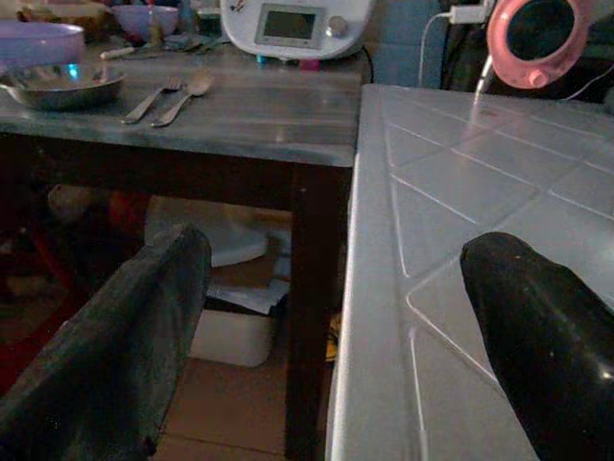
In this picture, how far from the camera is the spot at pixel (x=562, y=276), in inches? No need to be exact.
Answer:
3 in
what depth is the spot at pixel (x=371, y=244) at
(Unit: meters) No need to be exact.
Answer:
0.24 m
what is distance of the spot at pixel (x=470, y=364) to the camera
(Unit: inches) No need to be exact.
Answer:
6 in
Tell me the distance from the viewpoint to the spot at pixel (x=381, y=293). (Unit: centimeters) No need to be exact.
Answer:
20 cm
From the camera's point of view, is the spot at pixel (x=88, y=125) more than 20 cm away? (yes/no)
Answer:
yes
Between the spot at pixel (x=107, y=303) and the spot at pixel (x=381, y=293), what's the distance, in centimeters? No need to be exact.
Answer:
15 cm
